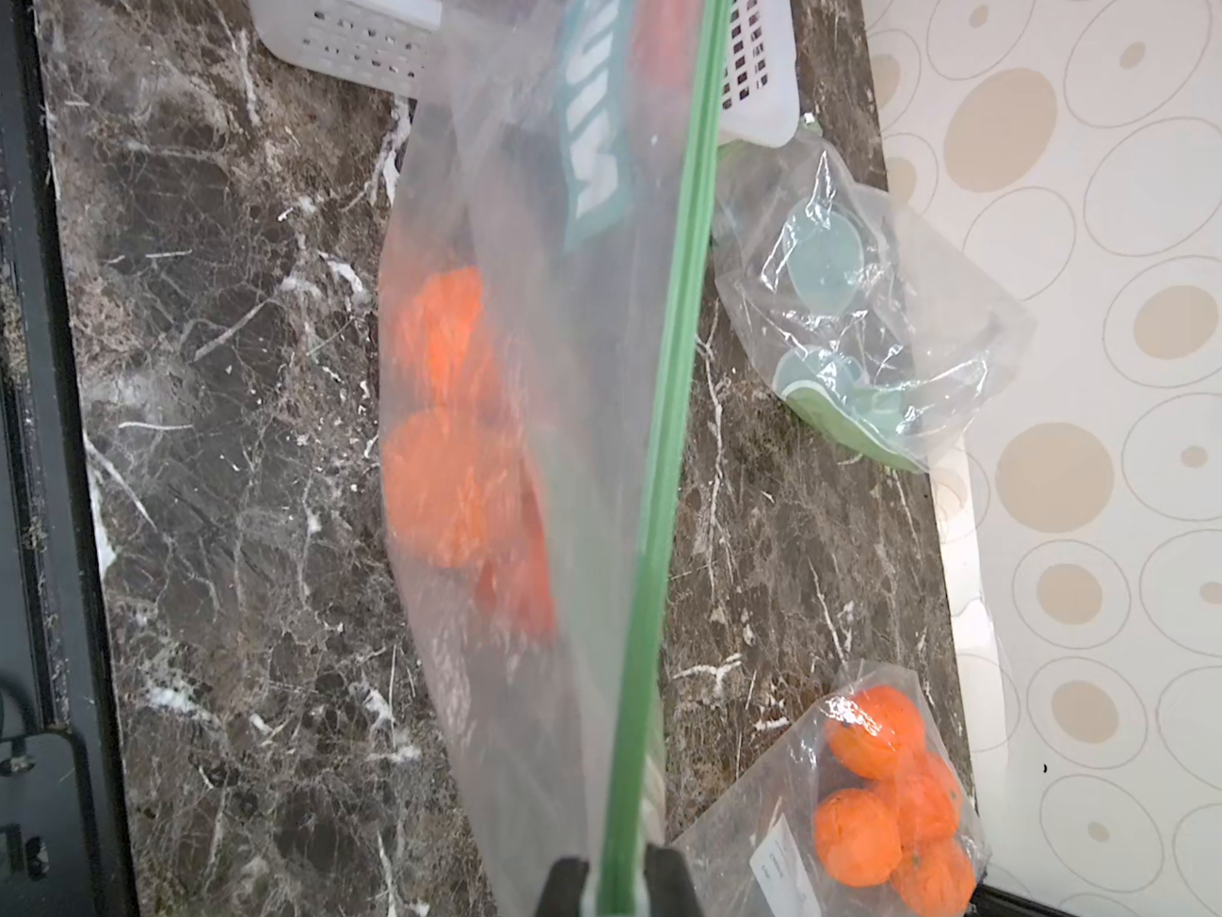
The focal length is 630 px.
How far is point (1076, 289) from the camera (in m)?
0.61
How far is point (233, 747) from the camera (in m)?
0.30
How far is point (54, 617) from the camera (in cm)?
26.6
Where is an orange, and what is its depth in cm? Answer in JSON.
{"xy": [854, 822], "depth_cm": 48.7}
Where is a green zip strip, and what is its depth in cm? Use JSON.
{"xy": [640, 700], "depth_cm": 8.1}
